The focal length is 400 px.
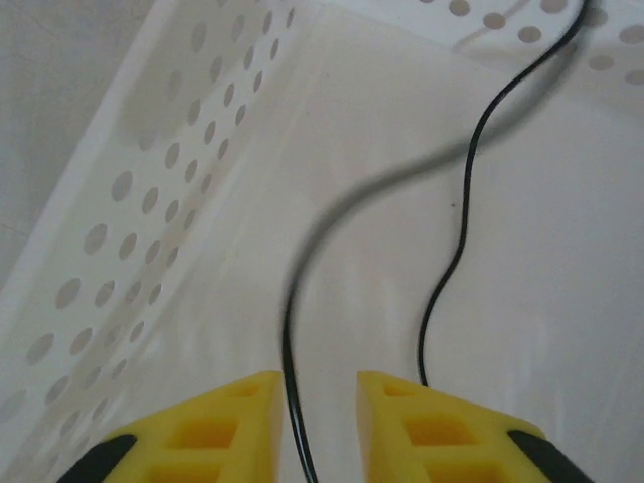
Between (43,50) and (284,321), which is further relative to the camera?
(43,50)

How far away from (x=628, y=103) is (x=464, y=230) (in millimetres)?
86

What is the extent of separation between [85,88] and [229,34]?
3.88 inches

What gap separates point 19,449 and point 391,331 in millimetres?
125

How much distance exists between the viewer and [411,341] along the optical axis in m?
0.16

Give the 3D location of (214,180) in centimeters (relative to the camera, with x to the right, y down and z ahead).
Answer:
(-4.0, -2.4, 15.5)

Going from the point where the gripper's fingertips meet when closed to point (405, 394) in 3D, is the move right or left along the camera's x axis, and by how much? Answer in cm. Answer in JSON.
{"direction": "right", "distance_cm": 1.7}

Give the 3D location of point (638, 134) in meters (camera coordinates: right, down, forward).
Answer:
(0.137, -0.046, 0.166)

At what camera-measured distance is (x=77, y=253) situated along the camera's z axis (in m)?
0.10

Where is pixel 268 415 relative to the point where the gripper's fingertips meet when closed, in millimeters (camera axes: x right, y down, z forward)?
(-10, -2, -17)

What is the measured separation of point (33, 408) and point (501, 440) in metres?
0.11

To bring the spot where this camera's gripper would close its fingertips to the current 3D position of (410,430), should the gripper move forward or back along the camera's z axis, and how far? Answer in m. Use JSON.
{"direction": "back", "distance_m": 0.025}

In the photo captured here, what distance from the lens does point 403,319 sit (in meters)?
0.16

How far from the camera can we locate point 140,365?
0.15 meters

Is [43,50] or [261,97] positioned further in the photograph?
[43,50]

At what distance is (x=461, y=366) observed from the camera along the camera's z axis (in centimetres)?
15.8

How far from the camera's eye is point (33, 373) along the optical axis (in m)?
0.10

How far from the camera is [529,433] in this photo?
0.208 ft

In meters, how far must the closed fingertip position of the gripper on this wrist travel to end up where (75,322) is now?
0.07

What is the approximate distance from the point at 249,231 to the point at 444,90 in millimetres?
104

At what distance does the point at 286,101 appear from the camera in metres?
0.17

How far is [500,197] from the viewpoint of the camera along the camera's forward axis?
0.17m

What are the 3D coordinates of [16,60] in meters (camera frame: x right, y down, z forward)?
(-0.139, -0.084, 0.181)
